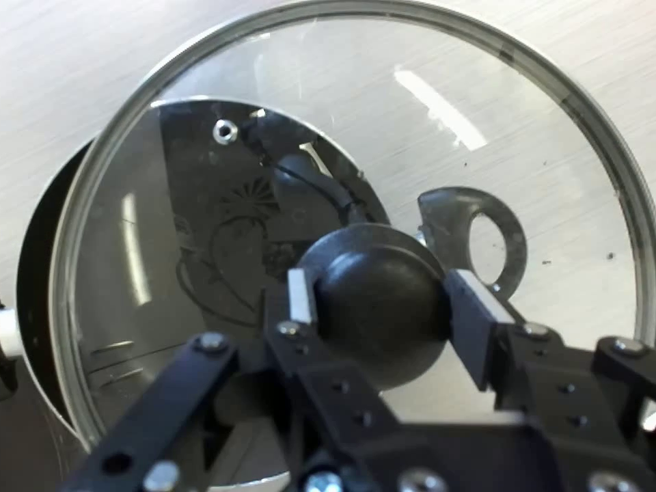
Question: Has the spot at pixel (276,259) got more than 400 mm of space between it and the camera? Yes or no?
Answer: no

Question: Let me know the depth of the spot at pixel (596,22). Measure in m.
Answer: 0.418 m.

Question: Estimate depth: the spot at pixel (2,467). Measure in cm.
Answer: It's 40.5 cm away.

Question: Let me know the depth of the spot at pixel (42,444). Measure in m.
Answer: I'd say 0.402 m.

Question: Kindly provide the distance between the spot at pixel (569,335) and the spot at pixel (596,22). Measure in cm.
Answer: Around 25.4 cm, point to point.

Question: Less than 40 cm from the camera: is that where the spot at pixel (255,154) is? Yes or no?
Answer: yes

